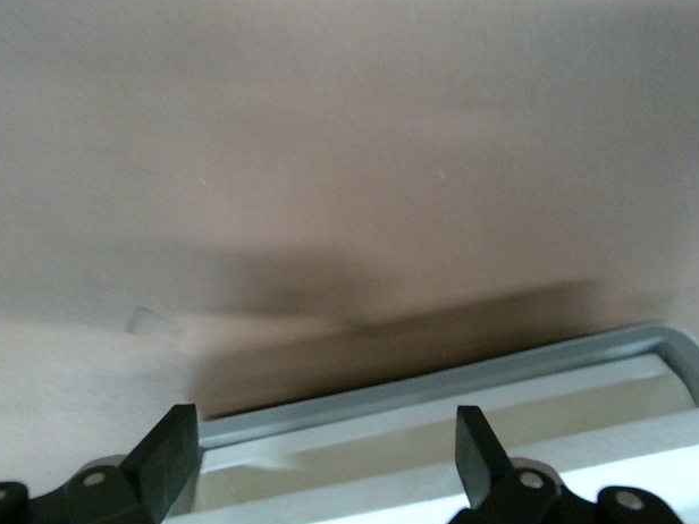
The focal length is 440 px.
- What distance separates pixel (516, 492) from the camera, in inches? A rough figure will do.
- about 4 in
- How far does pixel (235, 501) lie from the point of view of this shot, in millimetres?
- about 219 mm
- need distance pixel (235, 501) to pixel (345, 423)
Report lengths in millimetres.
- about 66 mm
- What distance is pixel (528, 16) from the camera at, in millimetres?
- about 144 mm
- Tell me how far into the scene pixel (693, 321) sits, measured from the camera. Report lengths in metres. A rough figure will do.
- about 0.23 m
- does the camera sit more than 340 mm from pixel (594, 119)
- no
